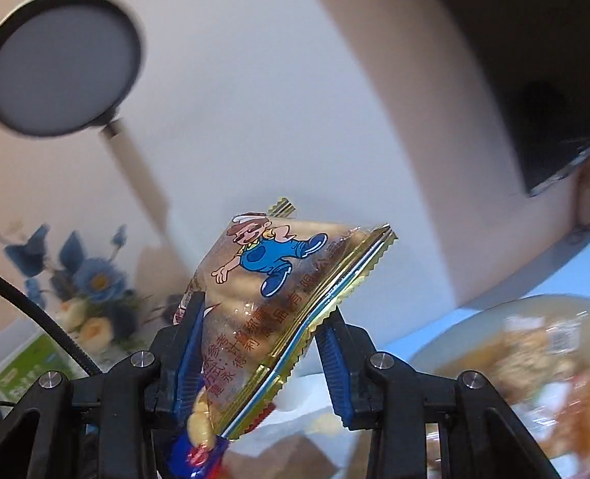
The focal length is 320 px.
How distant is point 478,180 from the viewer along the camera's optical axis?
0.337 m

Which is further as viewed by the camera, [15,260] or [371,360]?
[15,260]

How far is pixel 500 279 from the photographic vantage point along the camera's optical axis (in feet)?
1.240

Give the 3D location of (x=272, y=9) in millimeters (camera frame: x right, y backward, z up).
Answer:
(-17, -288, 258)

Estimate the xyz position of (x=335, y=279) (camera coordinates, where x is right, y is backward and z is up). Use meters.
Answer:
(0.013, -0.097, -0.012)

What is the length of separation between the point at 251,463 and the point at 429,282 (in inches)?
12.37

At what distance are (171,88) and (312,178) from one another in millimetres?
200

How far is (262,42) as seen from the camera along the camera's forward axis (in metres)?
0.302

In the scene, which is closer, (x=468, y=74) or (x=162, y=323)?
(x=468, y=74)

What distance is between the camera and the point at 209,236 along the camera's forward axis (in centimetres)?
38.1

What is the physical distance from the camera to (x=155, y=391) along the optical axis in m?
0.069

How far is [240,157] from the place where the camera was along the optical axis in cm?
34.8

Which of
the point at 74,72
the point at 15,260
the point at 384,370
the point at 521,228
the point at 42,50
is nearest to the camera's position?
the point at 384,370

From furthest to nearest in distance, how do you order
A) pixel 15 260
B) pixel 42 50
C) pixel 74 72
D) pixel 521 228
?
pixel 521 228 → pixel 15 260 → pixel 74 72 → pixel 42 50

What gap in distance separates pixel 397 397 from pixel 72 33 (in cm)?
28.5

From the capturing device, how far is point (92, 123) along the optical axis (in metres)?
0.243

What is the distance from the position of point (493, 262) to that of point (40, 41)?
21.43 inches

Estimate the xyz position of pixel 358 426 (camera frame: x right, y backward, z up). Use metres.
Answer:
(0.018, -0.071, -0.049)

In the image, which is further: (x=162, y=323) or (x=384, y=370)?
(x=162, y=323)

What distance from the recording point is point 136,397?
61 millimetres

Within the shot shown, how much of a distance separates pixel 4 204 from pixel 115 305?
1.043ft

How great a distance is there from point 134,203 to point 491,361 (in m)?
0.444

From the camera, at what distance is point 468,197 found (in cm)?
34.5
